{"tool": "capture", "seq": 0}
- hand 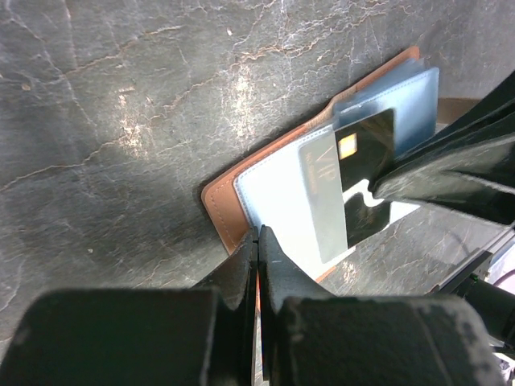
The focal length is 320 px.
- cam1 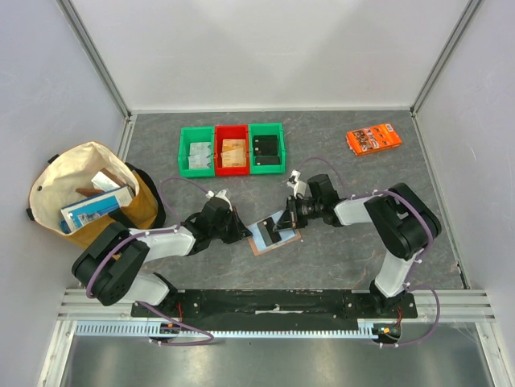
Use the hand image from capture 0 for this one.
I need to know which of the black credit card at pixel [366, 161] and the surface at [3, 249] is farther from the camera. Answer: black credit card at pixel [366, 161]
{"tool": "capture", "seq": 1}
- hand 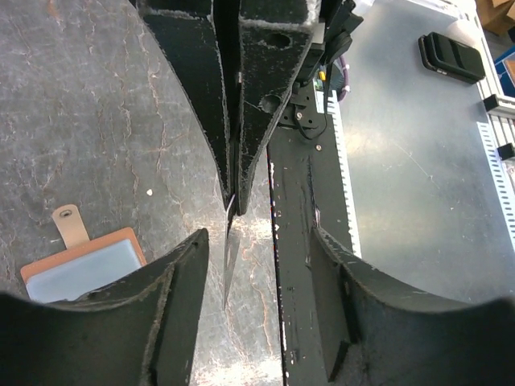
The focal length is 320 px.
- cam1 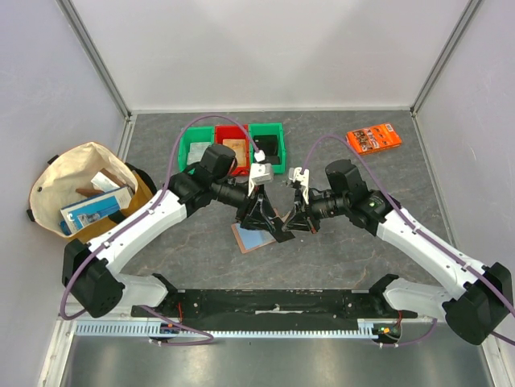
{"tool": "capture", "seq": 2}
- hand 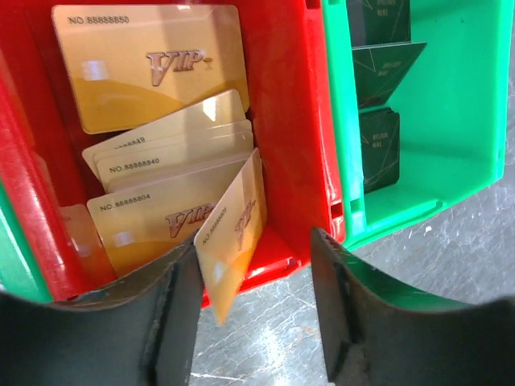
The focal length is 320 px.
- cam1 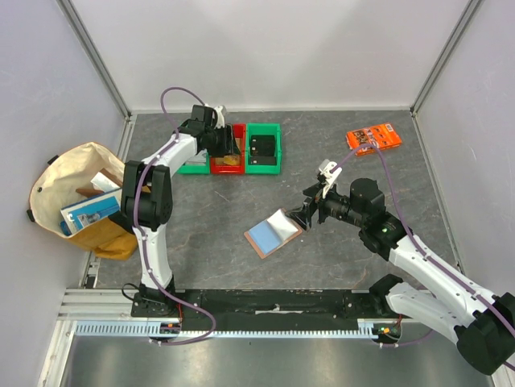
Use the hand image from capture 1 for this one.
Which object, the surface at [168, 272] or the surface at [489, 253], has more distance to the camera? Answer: surface at [489, 253]
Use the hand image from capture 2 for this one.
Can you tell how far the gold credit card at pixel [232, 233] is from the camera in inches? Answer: 6.0
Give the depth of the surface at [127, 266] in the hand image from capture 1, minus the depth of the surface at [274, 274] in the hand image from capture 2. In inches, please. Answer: 5.5
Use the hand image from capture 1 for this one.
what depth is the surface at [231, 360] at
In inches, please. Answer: 13.4
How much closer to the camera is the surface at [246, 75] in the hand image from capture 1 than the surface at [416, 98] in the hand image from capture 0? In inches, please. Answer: 2.5
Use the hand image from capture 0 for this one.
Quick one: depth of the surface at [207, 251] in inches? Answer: 5.5
